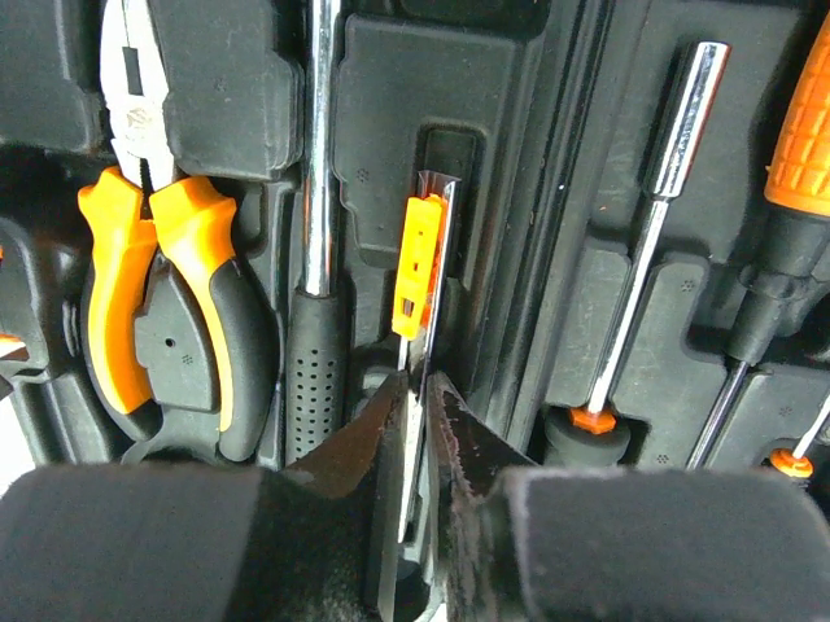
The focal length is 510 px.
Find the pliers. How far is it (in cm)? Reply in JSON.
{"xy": [145, 207], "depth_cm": 13.4}
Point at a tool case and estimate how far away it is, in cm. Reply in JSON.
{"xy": [528, 100], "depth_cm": 10.4}
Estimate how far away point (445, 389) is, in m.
0.123
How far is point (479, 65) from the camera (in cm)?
10.7
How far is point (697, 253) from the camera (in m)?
0.129
